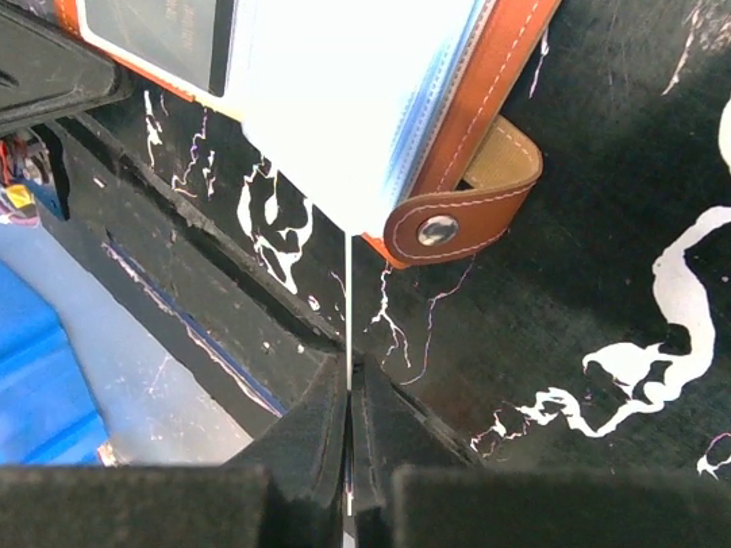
**How far away does the point at x=30, y=405 sit from the point where this was shot?
[A] 35.9 inches
[B] 22.5 inches
[C] 91.2 inches
[D] 57.2 inches**
[B]

**Give me the difference in range between the point at x=0, y=259 and the point at x=335, y=154, the first being farther.
[A] 35.2 inches
[B] 8.3 inches
[C] 17.1 inches**
[C]

**Along the viewing direction, how far away is the point at x=678, y=396?
[A] 5.9 inches
[B] 8.7 inches**
[A]

**distance from camera to the point at x=724, y=33?
[A] 6.0 inches
[B] 4.3 inches**
[B]

**Estimate the distance that separates the point at x=724, y=33 and the point at x=388, y=16.
[A] 2.8 inches
[B] 11.6 inches
[C] 5.7 inches**
[A]

